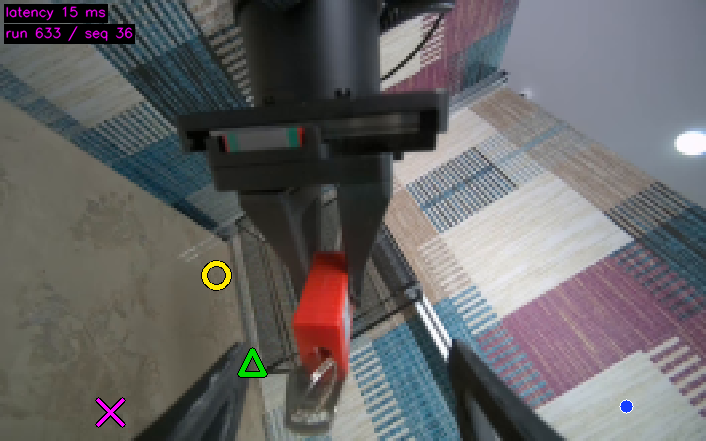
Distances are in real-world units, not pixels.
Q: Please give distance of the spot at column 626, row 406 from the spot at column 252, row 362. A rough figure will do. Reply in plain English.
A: Straight-line distance, the spot at column 626, row 406 to the spot at column 252, row 362: 0.67 m.
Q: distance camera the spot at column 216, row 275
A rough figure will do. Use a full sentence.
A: The distance from the camera to the spot at column 216, row 275 comes out to 0.56 m.
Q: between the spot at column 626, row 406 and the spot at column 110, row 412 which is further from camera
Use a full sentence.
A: Measured from the camera, the farther of the spot at column 626, row 406 and the spot at column 110, row 412 is the spot at column 626, row 406.
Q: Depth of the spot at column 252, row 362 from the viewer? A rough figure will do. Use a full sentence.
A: The camera is separated from the spot at column 252, row 362 by 0.54 m.
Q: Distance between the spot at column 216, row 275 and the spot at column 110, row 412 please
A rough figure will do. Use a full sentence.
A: The Euclidean distance from the spot at column 216, row 275 to the spot at column 110, row 412 measures 0.31 m.
